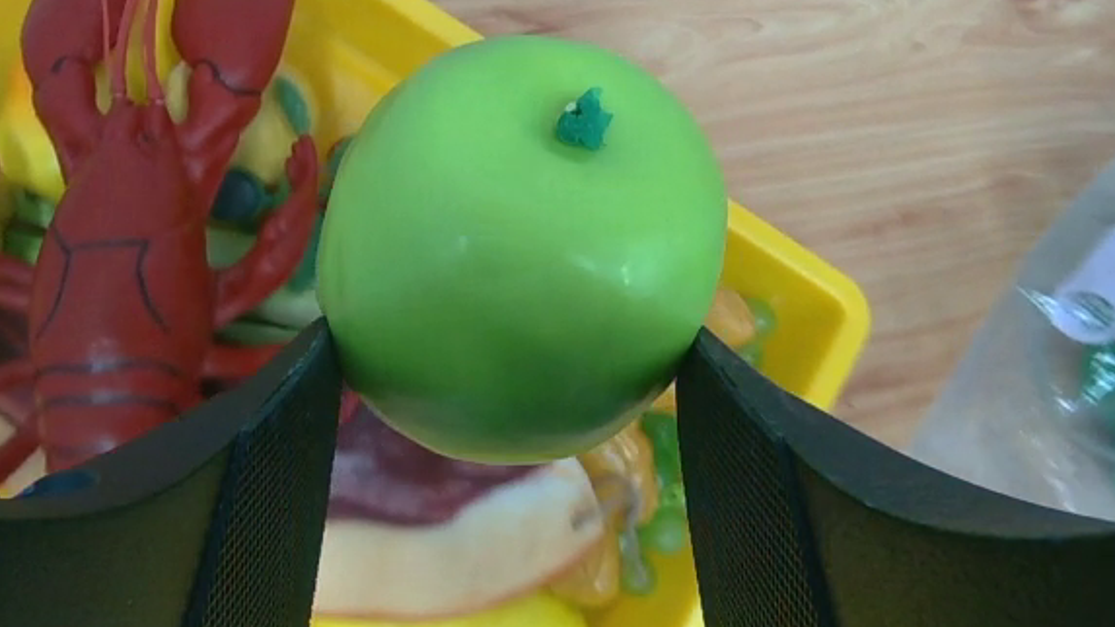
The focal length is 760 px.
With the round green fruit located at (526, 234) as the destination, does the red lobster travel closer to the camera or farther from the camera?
closer
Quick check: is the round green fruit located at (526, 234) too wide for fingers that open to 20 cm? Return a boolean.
false
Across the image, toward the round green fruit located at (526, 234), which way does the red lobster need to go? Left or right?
right
